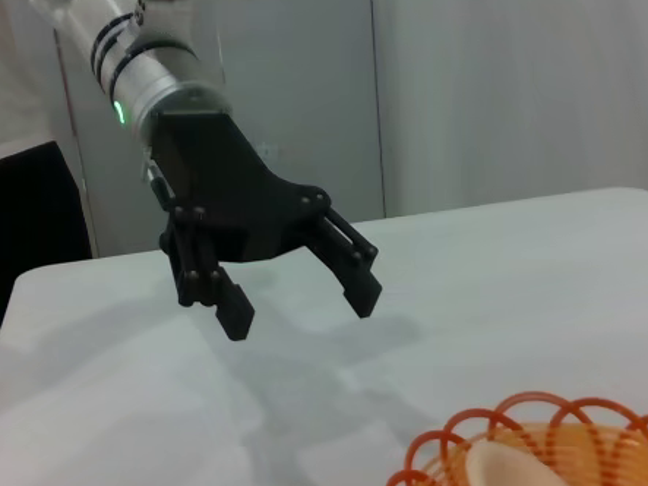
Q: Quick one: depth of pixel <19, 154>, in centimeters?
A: Approximately 117.1 cm.
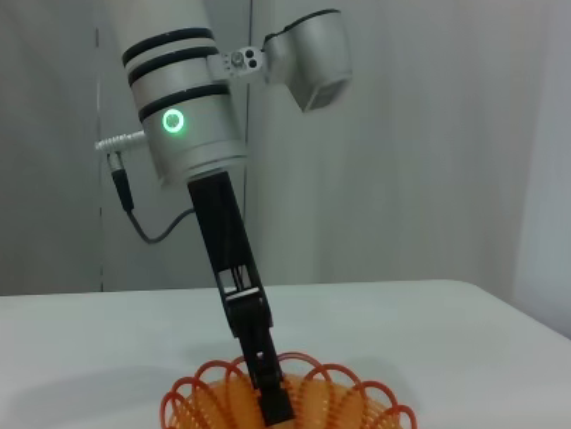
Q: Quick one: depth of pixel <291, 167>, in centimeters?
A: Approximately 168.4 cm.
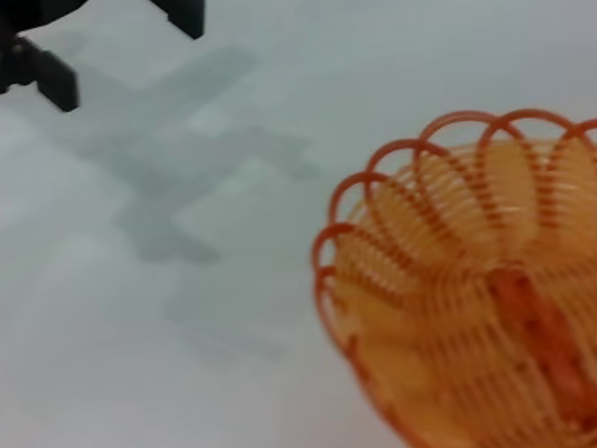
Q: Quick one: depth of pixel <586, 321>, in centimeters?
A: Approximately 34.3 cm.
